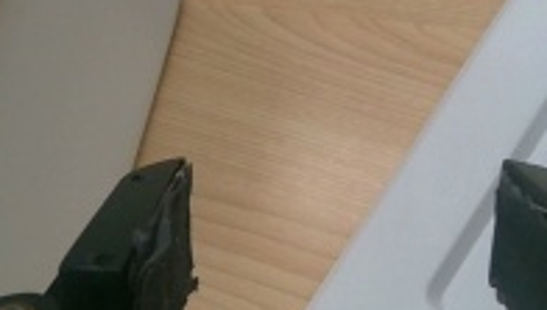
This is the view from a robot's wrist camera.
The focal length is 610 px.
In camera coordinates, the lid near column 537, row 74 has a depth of 21.8 cm.
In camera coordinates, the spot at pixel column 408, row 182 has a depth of 22.2 cm.
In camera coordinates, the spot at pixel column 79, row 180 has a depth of 27.2 cm.
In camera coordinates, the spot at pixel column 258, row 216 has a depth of 27.4 cm.
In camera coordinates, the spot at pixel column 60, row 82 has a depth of 25.5 cm.
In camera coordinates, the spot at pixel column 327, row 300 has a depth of 21.8 cm.
